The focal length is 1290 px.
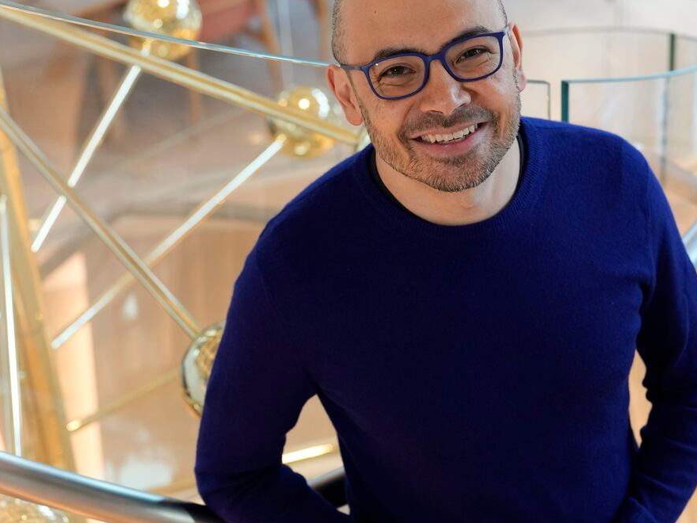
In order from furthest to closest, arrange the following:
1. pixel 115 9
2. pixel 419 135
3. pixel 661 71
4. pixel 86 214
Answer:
1. pixel 115 9
2. pixel 661 71
3. pixel 86 214
4. pixel 419 135

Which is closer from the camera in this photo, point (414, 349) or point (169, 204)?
point (414, 349)

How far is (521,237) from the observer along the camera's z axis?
118cm

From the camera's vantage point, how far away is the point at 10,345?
1.92 m

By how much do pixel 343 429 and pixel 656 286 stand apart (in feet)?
1.15

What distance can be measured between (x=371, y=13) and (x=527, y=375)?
361 mm

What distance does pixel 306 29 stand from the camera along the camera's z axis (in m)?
5.19

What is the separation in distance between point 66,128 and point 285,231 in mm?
1345

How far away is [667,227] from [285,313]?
40cm

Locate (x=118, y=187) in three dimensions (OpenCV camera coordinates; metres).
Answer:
(-0.46, -0.15, 2.60)

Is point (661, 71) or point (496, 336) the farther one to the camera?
point (661, 71)

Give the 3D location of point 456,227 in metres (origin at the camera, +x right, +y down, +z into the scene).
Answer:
(0.10, -0.03, 1.17)

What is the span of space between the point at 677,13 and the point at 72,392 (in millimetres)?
3784

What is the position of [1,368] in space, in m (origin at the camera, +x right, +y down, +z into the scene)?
(-0.51, 0.16, 1.91)

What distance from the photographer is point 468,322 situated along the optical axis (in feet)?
3.86

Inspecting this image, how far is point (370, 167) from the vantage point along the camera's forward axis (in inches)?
47.9

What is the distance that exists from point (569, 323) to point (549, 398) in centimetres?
8

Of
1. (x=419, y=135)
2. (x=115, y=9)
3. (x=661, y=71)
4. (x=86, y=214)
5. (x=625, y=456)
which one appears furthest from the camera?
(x=115, y=9)

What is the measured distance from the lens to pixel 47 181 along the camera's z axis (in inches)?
87.7

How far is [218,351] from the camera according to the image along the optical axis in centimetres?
124

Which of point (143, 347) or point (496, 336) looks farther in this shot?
point (143, 347)

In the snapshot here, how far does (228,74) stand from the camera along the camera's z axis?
2.39m

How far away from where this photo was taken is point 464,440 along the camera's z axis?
1.21m
